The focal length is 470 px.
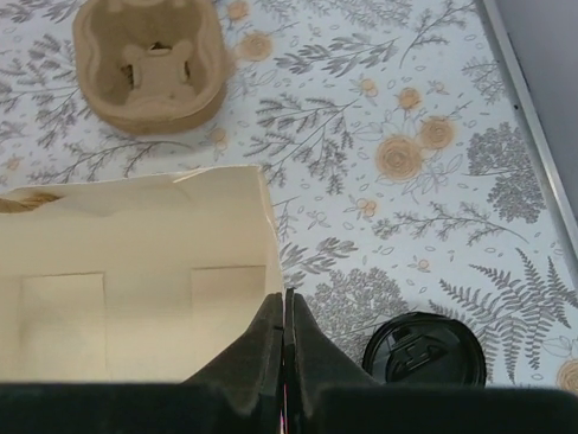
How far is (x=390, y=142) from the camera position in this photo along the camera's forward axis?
16.01 inches

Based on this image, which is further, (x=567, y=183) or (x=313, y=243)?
(x=567, y=183)

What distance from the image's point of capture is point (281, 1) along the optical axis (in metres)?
0.431

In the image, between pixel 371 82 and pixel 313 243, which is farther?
pixel 371 82

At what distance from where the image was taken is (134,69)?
0.379 metres

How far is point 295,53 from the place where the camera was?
0.421m

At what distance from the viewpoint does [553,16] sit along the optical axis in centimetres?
39.9

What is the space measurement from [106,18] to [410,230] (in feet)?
0.948

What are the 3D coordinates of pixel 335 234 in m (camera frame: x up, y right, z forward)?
(-0.015, 0.039, 0.390)

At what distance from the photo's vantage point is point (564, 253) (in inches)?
15.43

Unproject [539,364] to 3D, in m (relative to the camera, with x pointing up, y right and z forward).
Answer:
(-0.121, 0.206, 0.372)

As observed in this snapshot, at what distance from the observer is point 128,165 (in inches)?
15.69

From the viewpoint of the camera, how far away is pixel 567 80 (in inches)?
15.77

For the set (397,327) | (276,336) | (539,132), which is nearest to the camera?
(276,336)

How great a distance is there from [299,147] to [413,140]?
0.328 ft

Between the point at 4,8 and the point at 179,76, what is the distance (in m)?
0.189

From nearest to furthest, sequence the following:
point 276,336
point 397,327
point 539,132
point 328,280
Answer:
point 276,336 < point 397,327 < point 328,280 < point 539,132

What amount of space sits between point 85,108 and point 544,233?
0.409m

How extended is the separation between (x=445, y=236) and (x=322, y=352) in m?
0.323

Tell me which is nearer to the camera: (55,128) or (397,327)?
(397,327)

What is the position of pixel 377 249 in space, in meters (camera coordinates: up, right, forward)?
(-0.028, 0.074, 0.389)

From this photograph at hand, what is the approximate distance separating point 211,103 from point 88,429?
1.091 ft

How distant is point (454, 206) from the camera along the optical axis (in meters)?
0.397
